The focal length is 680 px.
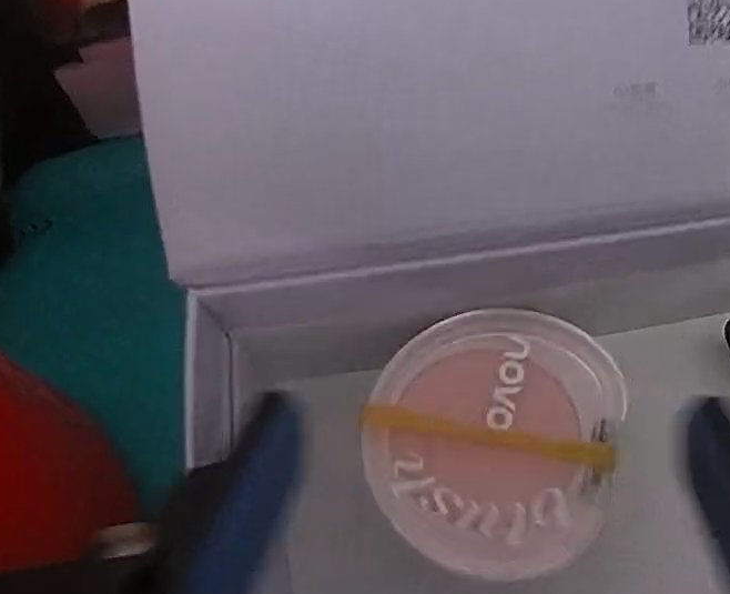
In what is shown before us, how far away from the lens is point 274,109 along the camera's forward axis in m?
0.117

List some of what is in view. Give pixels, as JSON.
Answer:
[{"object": "round clear compact", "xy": [497, 445]}]

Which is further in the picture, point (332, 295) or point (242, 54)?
point (332, 295)

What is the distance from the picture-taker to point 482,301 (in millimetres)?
143

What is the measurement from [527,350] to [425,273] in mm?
26

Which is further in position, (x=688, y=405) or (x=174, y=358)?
(x=174, y=358)

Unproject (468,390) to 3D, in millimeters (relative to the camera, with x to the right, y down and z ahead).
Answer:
(20, 18, 130)

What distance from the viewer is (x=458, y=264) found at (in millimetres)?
128

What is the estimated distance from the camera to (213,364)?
0.435 feet

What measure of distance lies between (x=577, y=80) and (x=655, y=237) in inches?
1.42

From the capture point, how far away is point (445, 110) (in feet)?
0.379

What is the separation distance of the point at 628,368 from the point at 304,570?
96mm

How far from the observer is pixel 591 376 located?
0.132 metres

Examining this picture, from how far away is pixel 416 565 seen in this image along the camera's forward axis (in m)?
0.155

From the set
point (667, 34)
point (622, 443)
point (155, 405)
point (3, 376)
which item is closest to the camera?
point (667, 34)

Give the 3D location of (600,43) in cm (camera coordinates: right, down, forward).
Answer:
(4.1, -4.5, 11.0)

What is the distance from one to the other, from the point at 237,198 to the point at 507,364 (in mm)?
61

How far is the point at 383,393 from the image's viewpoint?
132 mm
